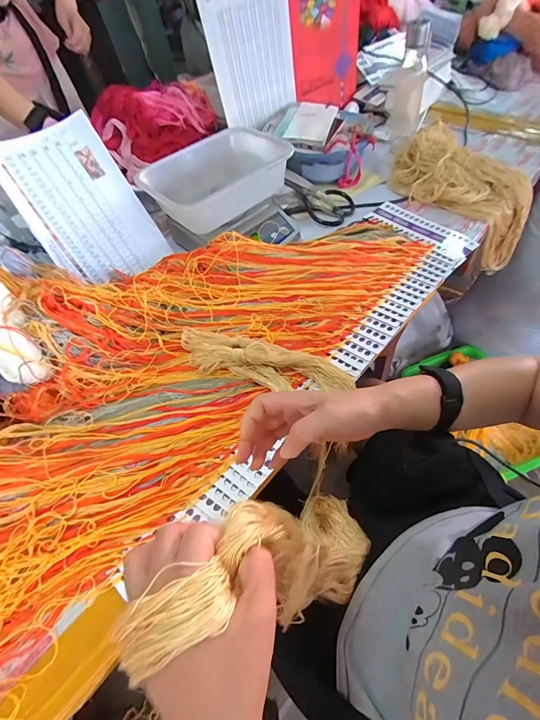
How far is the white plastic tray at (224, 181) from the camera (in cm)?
66.6
